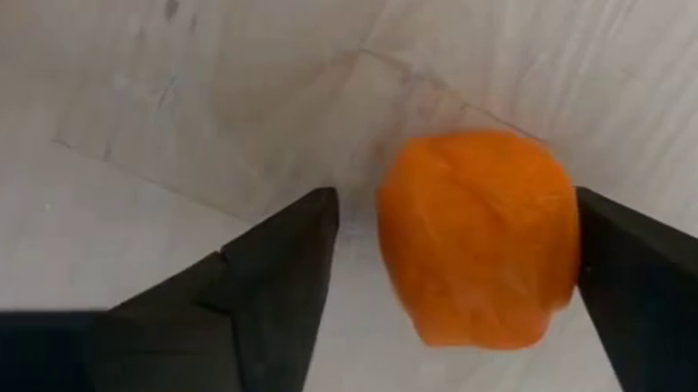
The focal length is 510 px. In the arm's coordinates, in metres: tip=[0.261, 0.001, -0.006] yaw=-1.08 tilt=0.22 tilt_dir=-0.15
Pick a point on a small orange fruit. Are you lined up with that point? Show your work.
Small orange fruit: at (477, 234)
Where the gripper would land: (445, 207)
Offset right in the image ≈ 0.000 m
Offset up in the image ≈ 0.004 m
Image right, in the arm's axes = (cos(yaw), sin(yaw)) = (cos(-1.08), sin(-1.08)) = (0.471, -0.882)
Image up, in the arm's axes = (-sin(yaw), cos(yaw)) = (0.882, 0.471)
Move = offset right × image right + offset up × image up = 0.000 × (0.471, -0.882) + 0.004 × (0.882, 0.471) = (0.004, 0.002) m
Target = tip + move = (0.261, 0.001) + (0.004, 0.002) = (0.265, 0.003) m
Length of the move = √(0.004² + 0.002²) = 0.004 m
Lined up (within 0.02 m)? 0.004 < 0.02, so yes
